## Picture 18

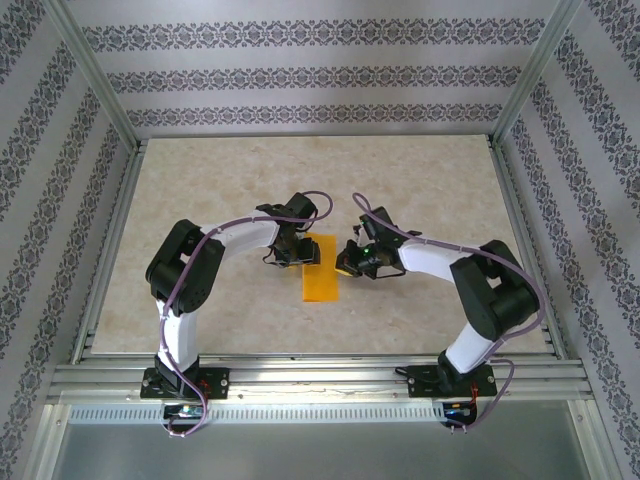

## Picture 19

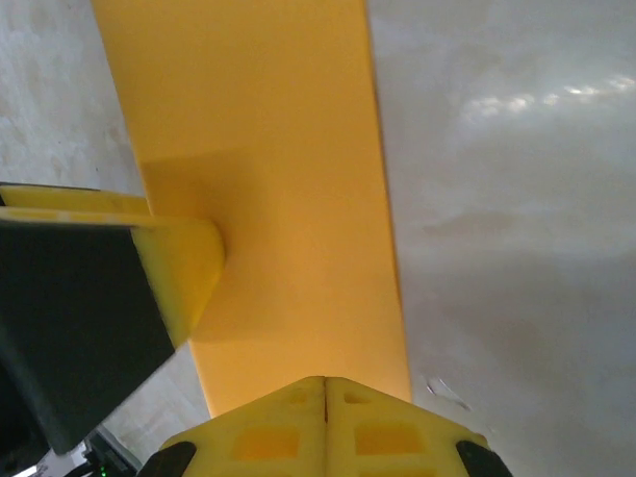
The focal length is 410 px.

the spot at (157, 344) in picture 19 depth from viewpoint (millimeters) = 106
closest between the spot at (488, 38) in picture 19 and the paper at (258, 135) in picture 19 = spot at (488, 38) in picture 19
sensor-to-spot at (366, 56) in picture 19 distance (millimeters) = 91
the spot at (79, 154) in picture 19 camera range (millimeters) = 222
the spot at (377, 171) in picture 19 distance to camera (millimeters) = 99
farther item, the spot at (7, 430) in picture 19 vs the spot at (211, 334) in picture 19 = spot at (211, 334) in picture 19
